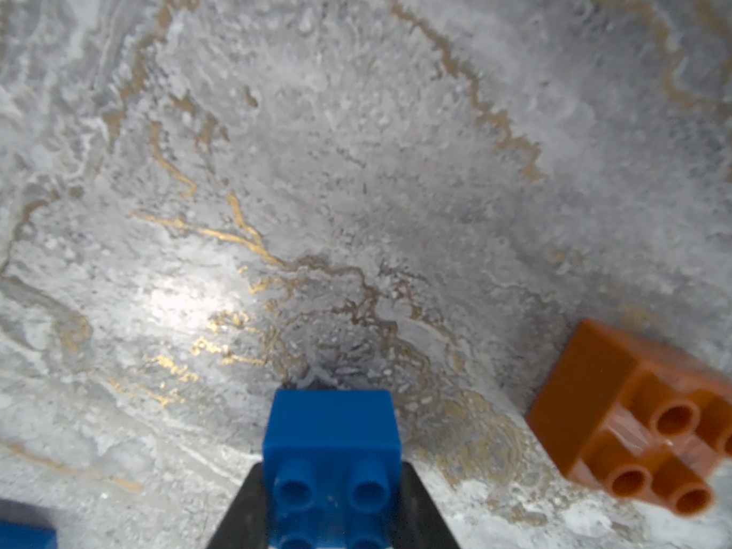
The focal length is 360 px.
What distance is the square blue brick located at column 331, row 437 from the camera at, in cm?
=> 7.9 centimetres
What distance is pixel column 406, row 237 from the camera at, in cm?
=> 8.7 centimetres
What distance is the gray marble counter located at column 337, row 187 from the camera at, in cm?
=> 8.2 centimetres
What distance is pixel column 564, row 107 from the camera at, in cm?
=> 8.2 centimetres
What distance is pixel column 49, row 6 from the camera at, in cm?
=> 6.6 centimetres
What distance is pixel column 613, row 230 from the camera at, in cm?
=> 9.1 centimetres
